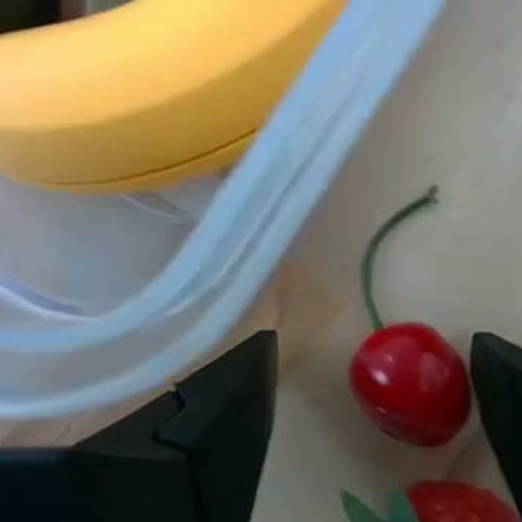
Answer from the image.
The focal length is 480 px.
Query: Switching this landscape shot to portrait by rotating it 90 degrees to the left, is the green leaf at pixel (398,506) below or above the banana at pixel (115,101)?
Result: above
Query: After rotating the image 180 degrees, does the green leaf at pixel (398,506) appear to the left of the banana at pixel (115,101)?
Result: yes
Query: Reading the picture as a north-up map, is the banana at pixel (115,101) further south than the green leaf at pixel (398,506)?
Result: no
